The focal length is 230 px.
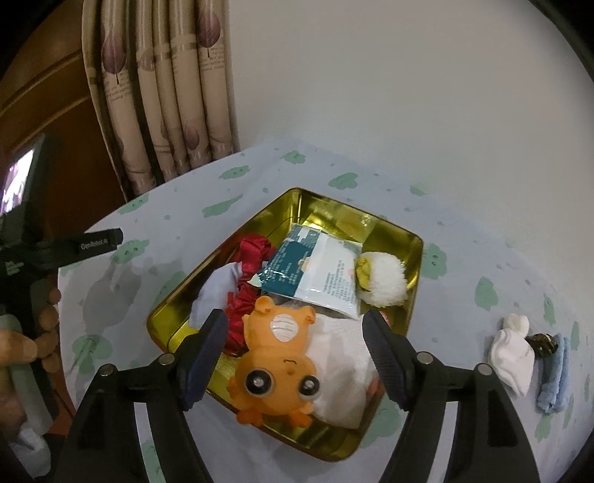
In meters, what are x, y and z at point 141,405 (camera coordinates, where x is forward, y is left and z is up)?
(0.134, 0.140, -0.137)

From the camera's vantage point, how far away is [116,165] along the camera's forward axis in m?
0.478

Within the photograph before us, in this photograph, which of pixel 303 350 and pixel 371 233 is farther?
pixel 371 233

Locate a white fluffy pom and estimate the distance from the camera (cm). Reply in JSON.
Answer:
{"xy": [384, 284], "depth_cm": 19.3}

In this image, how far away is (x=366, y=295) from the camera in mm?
205

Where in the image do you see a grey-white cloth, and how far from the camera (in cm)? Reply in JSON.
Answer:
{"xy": [214, 294], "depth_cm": 18.3}

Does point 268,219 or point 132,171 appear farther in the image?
point 132,171

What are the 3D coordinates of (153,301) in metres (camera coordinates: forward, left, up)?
(0.201, 0.150, -0.051)

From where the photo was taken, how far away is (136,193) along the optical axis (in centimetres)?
57.7

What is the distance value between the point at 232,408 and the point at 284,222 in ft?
0.736

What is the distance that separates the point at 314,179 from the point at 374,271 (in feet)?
0.801

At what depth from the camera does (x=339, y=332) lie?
0.156 metres

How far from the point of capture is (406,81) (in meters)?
0.277

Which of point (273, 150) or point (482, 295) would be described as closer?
point (482, 295)

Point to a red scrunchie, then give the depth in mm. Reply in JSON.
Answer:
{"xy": [249, 294], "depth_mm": 193}

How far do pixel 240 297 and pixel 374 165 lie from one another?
380mm

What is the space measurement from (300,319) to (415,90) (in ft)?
1.305

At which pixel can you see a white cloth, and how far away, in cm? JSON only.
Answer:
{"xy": [342, 375], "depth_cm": 13.6}

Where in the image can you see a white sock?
(511, 353)

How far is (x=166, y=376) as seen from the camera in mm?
61

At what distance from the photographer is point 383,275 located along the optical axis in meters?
0.196

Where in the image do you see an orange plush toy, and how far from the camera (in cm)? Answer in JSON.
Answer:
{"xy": [277, 366], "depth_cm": 11.3}

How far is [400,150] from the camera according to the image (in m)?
0.370
